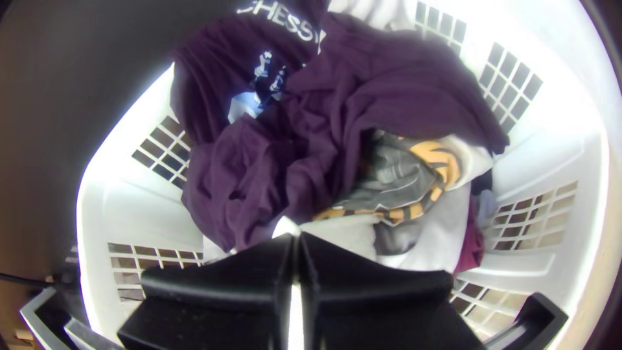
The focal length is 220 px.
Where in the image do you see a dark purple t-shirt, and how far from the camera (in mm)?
[362, 84], 228 mm

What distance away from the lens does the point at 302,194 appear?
0.198 metres

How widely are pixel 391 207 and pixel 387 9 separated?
248mm

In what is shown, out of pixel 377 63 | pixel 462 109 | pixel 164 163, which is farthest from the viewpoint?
pixel 164 163

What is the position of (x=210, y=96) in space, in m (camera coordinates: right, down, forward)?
(-0.099, -0.097, 0.234)

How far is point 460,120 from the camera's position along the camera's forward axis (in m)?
0.190

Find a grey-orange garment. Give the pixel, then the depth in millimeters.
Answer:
(395,175), 221 millimeters

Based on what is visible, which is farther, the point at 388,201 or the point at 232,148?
the point at 232,148

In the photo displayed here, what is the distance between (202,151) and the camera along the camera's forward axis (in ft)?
0.857

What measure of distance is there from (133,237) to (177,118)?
178 mm

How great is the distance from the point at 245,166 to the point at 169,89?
0.438 ft

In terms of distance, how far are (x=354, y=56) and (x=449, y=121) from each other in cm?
12.9

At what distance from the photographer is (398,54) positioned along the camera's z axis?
220 mm

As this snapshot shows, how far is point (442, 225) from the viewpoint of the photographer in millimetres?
186

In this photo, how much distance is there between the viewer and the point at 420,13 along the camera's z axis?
20.7 cm

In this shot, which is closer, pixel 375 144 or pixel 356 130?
pixel 356 130

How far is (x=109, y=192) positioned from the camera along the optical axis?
0.229 metres

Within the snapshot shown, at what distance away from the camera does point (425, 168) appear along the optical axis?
0.648 ft

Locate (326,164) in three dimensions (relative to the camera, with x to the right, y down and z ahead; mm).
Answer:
(29, -14, 206)
